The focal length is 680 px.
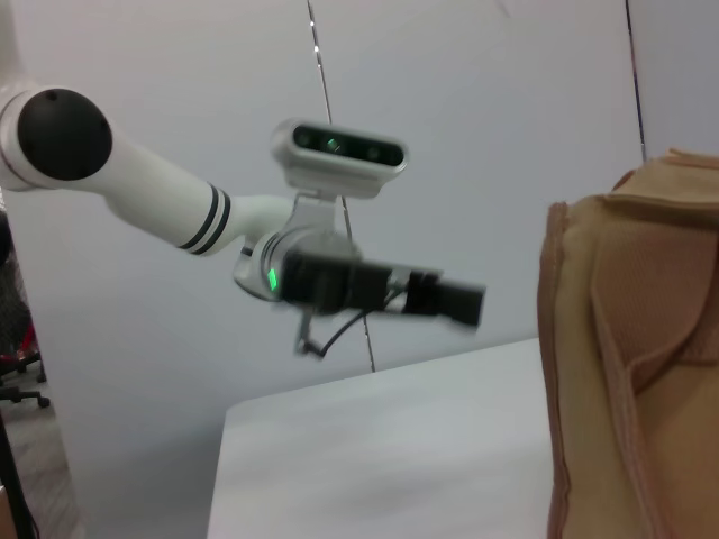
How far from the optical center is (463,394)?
2.376 ft

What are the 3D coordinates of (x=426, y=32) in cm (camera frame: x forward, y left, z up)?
(84.6, -7.3, 29.6)

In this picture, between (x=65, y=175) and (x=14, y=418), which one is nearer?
(x=65, y=175)

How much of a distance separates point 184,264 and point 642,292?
64.0 cm

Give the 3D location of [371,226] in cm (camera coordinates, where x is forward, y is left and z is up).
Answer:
(86.4, -0.5, 5.7)

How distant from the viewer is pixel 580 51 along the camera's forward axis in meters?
0.87

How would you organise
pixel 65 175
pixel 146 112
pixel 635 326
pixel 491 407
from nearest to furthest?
1. pixel 635 326
2. pixel 65 175
3. pixel 491 407
4. pixel 146 112

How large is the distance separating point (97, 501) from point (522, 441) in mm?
558

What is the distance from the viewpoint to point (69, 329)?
0.83m

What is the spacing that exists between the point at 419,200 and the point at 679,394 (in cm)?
58.7

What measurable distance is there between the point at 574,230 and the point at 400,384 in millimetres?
520

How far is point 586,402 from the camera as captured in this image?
306 millimetres

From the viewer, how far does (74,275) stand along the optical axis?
820mm

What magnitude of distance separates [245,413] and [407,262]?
0.28m

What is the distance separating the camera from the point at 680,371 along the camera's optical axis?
0.30 metres

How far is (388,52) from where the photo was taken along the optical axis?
0.84m

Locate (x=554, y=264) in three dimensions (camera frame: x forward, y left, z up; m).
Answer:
(0.300, -0.082, 0.003)

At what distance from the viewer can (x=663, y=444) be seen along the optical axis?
0.991 ft

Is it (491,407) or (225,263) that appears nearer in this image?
(491,407)

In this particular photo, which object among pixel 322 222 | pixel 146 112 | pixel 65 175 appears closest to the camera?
pixel 65 175

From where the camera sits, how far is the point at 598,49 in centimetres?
87.6

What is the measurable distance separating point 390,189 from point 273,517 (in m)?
0.46
